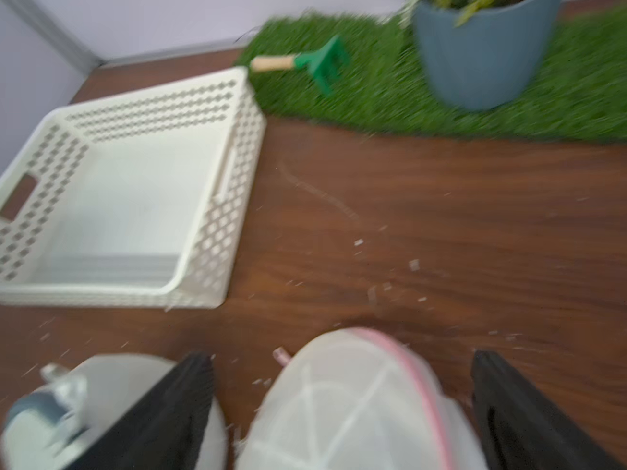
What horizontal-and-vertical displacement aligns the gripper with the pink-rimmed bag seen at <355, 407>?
right by 1.7 centimeters, down by 13.0 centimeters

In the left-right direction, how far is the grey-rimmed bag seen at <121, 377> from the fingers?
left by 14.5 centimeters

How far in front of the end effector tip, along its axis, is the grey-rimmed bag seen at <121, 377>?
8.0 centimeters

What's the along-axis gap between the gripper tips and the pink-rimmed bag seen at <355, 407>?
6.9 centimeters

